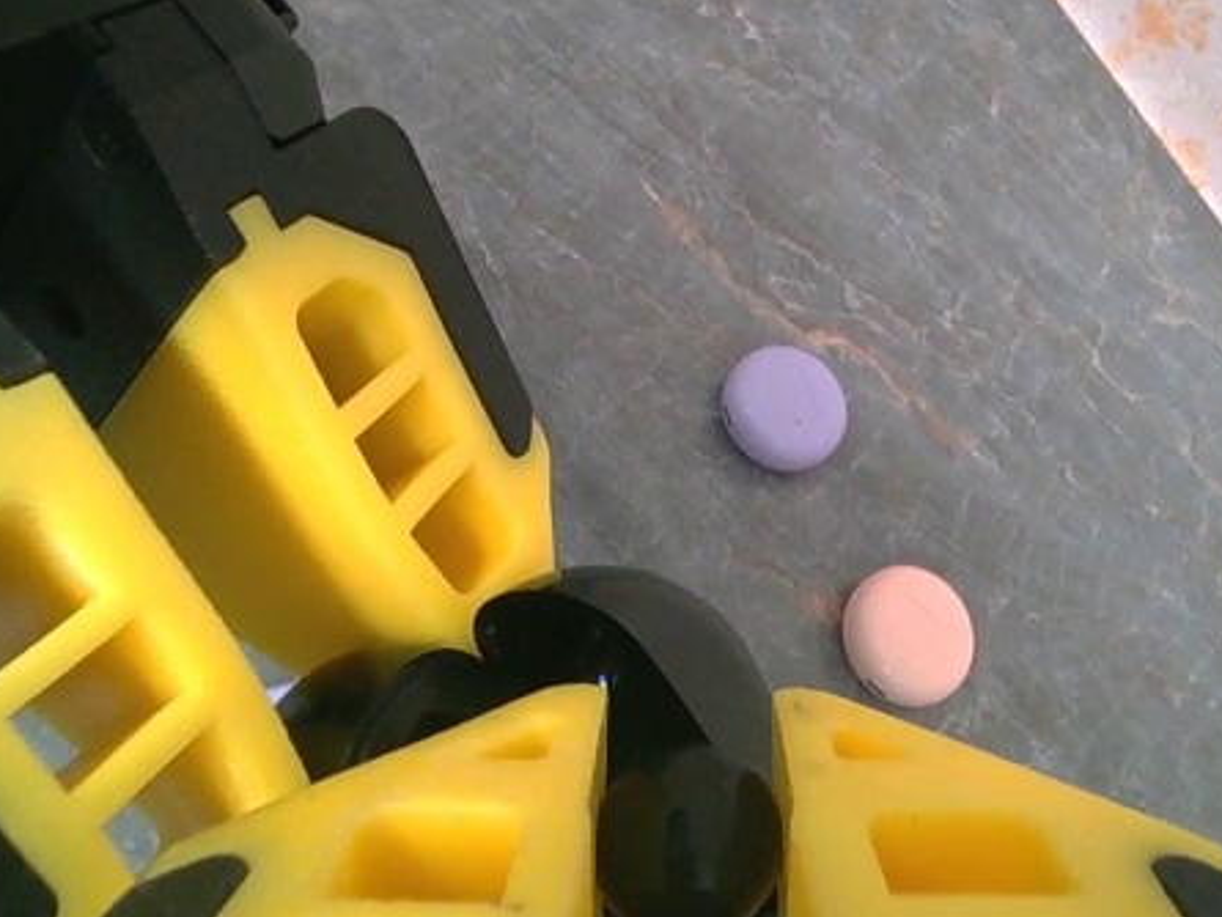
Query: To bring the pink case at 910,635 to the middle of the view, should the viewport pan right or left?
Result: right
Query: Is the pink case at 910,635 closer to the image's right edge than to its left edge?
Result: yes
